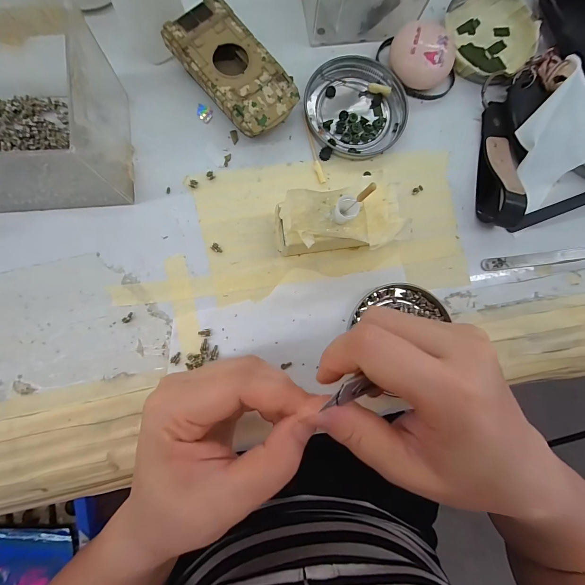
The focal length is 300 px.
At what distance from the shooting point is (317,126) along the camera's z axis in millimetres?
231

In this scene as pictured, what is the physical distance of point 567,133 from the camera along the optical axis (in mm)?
234

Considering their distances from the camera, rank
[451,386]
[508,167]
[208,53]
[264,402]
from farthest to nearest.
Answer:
[508,167] → [208,53] → [264,402] → [451,386]

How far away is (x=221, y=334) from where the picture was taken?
8.36 inches

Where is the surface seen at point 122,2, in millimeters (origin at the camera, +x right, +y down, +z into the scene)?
(-107, -182, 186)

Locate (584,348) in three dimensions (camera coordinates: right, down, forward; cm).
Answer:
(22.5, 4.4, 22.8)

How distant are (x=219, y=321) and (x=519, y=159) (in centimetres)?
26.1

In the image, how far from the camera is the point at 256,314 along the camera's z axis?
21.5 cm

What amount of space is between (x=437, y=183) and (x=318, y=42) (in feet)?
0.489

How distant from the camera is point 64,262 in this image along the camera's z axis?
0.688 feet

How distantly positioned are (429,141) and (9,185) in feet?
1.006

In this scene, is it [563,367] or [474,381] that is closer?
[474,381]

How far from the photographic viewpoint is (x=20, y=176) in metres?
0.201

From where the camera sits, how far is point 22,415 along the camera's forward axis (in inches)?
7.68

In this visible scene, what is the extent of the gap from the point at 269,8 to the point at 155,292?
0.808 ft

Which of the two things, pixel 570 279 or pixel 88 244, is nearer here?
pixel 88 244

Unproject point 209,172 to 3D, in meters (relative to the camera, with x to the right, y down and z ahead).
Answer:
(-0.062, -0.089, 0.220)

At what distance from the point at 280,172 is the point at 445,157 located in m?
0.134

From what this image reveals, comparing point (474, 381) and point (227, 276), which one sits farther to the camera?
point (227, 276)

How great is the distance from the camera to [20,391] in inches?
7.85

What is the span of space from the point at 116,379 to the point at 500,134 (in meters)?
0.346

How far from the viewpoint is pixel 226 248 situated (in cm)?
21.7

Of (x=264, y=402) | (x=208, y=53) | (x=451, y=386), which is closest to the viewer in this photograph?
(x=451, y=386)
